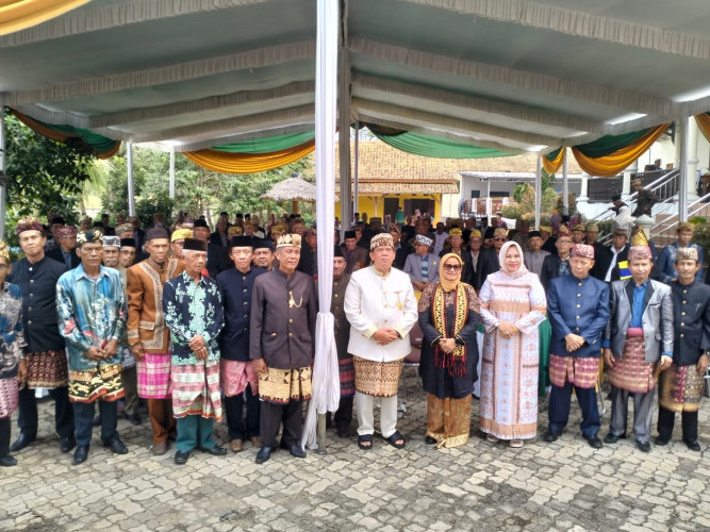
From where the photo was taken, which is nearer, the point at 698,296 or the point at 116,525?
the point at 116,525

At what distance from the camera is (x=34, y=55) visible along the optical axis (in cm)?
538

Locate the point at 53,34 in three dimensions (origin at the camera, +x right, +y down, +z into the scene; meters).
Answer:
(-2.58, -1.98, 4.50)

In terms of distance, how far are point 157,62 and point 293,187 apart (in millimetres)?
10308

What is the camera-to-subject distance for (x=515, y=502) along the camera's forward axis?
133 inches

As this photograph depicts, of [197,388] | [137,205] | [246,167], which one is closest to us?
[197,388]

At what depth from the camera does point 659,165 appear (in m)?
14.9

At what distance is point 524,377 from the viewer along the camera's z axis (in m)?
4.13

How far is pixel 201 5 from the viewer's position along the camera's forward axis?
4130mm

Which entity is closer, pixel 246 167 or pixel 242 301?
pixel 242 301

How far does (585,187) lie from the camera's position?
57.7ft

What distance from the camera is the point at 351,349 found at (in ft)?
13.5

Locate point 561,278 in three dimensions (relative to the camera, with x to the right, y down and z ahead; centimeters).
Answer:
(166, 10, 427)

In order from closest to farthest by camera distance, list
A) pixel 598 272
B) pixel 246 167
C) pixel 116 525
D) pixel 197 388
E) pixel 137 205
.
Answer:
pixel 116 525, pixel 197 388, pixel 598 272, pixel 246 167, pixel 137 205

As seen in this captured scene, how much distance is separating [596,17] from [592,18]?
0.13 ft

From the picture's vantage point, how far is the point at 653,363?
412 cm

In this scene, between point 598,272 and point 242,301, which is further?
point 598,272

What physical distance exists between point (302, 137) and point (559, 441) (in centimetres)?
920

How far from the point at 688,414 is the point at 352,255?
360 cm

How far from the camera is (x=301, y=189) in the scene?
53.1 feet

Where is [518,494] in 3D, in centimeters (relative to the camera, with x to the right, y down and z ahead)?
(107, 149, 347)

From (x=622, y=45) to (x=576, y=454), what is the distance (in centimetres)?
368

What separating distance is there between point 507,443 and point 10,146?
26.9 feet
